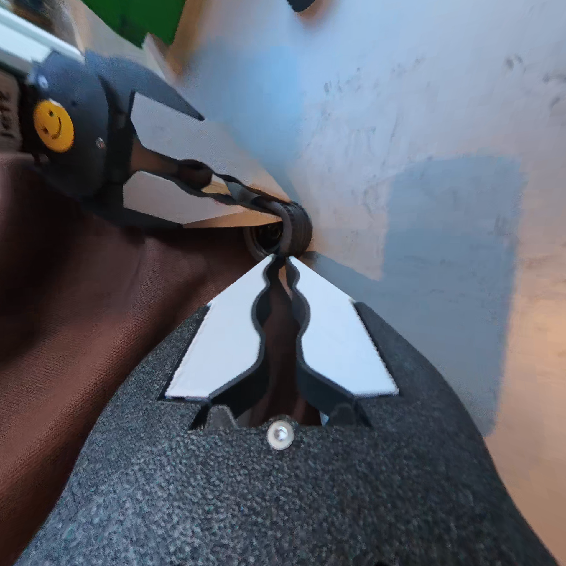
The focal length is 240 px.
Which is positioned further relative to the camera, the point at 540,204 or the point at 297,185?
the point at 297,185

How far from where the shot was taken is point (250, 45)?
18.6 cm

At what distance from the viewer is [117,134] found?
14.0cm

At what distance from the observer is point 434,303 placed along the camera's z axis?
0.11 m

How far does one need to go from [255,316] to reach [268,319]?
0.259 feet

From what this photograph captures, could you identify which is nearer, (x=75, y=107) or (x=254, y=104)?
(x=75, y=107)

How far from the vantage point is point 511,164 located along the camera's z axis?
0.304 ft

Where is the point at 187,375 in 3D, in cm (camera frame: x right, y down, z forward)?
(-2.7, 2.7, 6.8)

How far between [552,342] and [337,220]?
0.342 feet

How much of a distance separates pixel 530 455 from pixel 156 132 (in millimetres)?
230

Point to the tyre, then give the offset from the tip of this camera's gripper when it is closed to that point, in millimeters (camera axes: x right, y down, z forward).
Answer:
(299, 227), offset (10, -19, -11)

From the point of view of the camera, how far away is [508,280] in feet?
0.31

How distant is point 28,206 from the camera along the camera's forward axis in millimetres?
145

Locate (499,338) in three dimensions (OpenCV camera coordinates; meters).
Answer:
(0.088, 0.023, 0.097)

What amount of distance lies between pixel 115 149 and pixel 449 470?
20.4 cm

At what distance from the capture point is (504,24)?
0.09m

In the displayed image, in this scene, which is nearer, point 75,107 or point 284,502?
point 284,502

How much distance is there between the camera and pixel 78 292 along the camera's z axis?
0.15m
